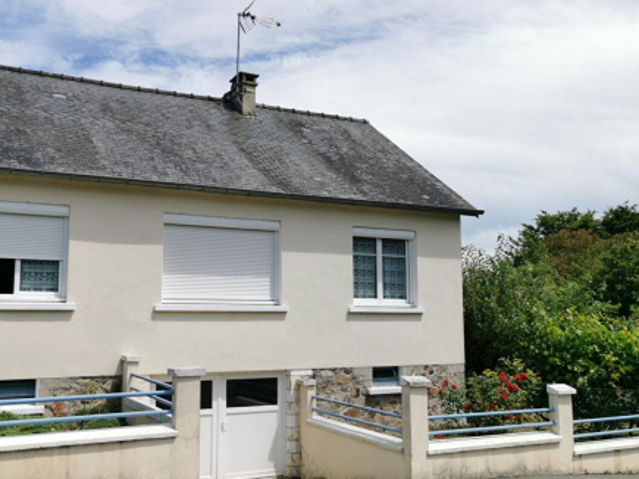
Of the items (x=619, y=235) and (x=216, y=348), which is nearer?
(x=216, y=348)

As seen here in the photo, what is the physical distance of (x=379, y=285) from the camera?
13573 mm

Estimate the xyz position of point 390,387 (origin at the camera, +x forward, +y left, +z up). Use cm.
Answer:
(1318, -132, -278)

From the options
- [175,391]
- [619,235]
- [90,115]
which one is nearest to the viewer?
[175,391]

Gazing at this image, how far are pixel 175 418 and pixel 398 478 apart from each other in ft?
10.4

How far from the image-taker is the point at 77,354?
10.3 m

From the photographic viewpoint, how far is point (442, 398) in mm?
13220

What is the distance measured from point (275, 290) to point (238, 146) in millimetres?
3112

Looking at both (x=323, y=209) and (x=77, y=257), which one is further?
(x=323, y=209)

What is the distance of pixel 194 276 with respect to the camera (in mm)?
11649

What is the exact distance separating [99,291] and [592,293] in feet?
42.9

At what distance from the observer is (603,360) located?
1315 centimetres

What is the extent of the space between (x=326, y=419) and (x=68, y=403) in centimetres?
417

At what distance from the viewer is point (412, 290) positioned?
13.8 metres

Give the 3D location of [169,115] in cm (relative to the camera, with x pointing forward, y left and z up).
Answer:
(1393, 303, 251)

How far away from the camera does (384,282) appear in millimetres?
13674

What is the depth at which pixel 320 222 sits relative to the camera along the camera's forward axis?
12.9m

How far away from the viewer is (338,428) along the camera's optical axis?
10933 millimetres

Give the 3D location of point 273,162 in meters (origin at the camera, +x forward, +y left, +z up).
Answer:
(13.41, 0.88, 1.49)

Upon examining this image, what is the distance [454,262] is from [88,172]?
7444mm

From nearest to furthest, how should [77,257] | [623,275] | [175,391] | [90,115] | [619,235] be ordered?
1. [175,391]
2. [77,257]
3. [90,115]
4. [623,275]
5. [619,235]

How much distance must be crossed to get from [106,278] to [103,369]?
141 cm

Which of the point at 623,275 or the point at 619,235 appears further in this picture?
the point at 619,235
